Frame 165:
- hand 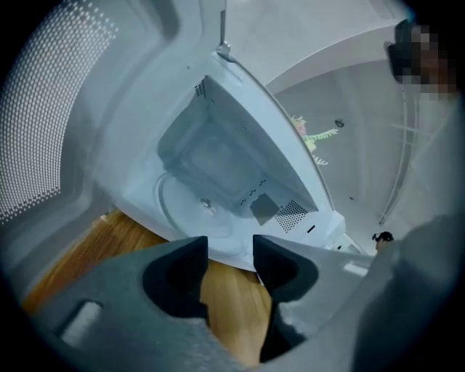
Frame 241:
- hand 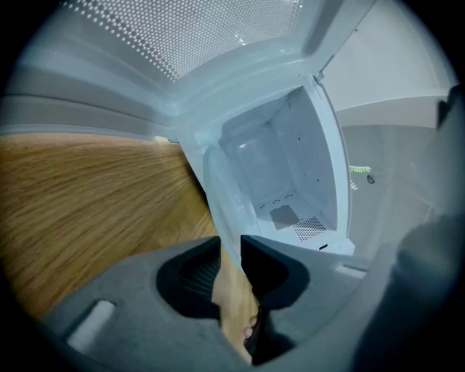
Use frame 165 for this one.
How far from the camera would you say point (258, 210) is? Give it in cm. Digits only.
31.9
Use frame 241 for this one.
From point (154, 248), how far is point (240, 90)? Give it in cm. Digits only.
18.3
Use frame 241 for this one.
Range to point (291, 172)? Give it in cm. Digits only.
37.0
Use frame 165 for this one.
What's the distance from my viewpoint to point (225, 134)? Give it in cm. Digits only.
33.2
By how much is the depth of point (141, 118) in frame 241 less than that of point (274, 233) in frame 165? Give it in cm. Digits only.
16.1
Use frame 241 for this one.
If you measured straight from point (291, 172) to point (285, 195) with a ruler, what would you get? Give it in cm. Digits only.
9.2
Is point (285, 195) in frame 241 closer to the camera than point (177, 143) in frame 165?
No
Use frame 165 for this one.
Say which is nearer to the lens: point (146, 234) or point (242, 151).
point (146, 234)
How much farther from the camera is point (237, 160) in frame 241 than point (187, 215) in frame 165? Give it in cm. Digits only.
21.8
